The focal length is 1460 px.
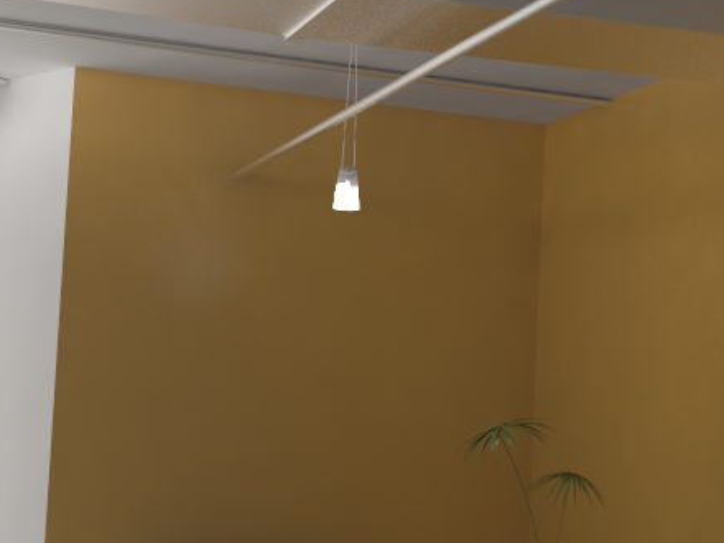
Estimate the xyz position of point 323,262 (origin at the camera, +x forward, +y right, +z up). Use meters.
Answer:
(11.82, -0.32, 0.07)

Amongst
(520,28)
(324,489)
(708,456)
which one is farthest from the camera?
(324,489)

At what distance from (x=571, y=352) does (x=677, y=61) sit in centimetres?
366

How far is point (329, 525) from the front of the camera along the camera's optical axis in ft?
38.2

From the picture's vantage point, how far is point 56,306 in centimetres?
1109

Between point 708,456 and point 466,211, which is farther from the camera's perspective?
point 466,211

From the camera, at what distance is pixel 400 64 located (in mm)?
10797

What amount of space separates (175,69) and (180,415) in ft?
8.78

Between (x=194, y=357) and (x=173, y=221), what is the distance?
1.09 metres

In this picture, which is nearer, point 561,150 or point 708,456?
point 708,456

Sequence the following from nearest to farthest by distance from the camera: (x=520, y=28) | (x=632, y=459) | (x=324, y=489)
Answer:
(x=520, y=28), (x=632, y=459), (x=324, y=489)

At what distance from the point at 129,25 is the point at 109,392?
2.87m

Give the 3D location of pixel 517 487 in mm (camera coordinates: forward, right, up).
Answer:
(12251, 1300, -1816)

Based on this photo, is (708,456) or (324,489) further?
(324,489)

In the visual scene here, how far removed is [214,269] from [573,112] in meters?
3.23

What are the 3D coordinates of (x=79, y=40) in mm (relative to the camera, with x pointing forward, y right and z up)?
(10465, -2030, 1660)

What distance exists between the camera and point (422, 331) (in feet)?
39.6

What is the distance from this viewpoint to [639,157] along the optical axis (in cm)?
1110

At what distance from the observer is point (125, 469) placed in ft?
36.5

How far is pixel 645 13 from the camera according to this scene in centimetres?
794

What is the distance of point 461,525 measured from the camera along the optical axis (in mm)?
12048

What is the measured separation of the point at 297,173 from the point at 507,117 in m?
1.92

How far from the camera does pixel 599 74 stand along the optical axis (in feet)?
35.6
